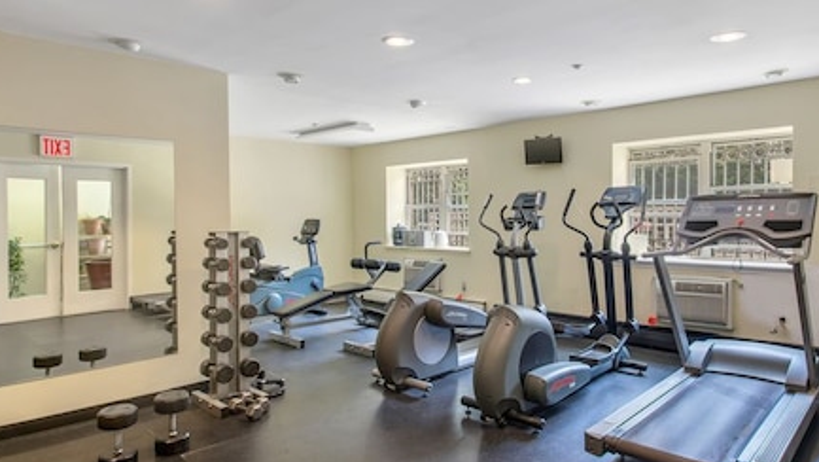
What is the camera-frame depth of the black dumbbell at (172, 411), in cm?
308.4
